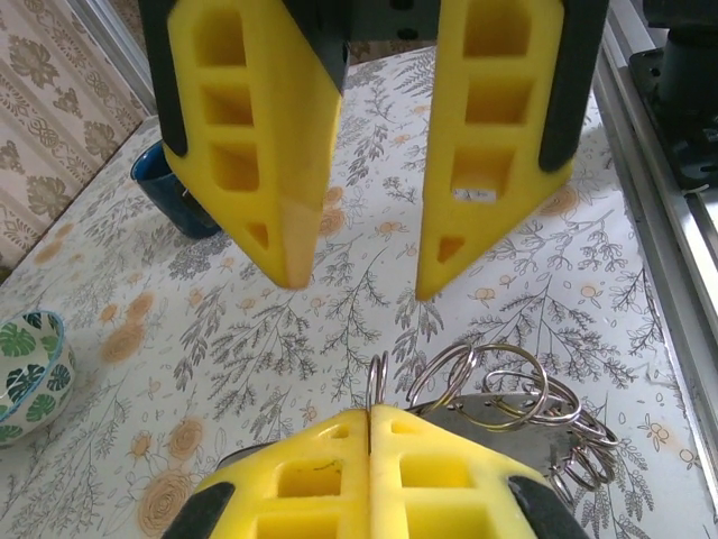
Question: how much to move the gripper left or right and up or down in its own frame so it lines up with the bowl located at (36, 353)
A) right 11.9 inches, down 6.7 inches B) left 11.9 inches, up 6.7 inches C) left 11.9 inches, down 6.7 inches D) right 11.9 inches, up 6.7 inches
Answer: C) left 11.9 inches, down 6.7 inches

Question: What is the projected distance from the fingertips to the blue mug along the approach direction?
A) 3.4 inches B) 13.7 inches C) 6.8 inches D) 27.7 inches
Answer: B) 13.7 inches

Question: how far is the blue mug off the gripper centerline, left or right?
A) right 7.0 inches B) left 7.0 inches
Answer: B) left 7.0 inches

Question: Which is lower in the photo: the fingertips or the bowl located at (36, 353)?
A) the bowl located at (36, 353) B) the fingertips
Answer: B) the fingertips

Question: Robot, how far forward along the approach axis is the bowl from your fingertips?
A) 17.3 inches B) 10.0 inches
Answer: B) 10.0 inches

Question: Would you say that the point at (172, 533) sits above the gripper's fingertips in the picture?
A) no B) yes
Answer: A) no

